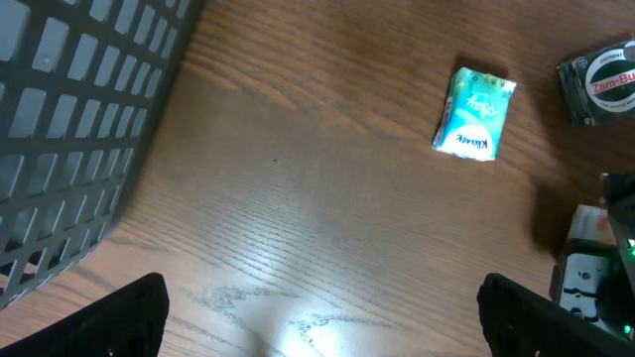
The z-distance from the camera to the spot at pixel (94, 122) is 21 centimeters.
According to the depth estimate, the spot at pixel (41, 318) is 35 centimeters from the camera.
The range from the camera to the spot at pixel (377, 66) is 32 centimeters.
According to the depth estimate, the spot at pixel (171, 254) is 34 centimeters from the camera.
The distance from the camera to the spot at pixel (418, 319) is 33 centimeters.
